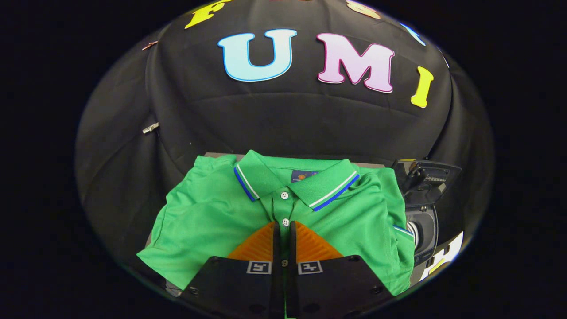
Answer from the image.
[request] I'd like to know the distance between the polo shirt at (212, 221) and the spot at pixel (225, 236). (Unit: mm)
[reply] 30 millimeters.
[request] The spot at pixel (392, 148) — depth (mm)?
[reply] 684 millimeters.
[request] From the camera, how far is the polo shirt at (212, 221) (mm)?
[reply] 153 millimeters.
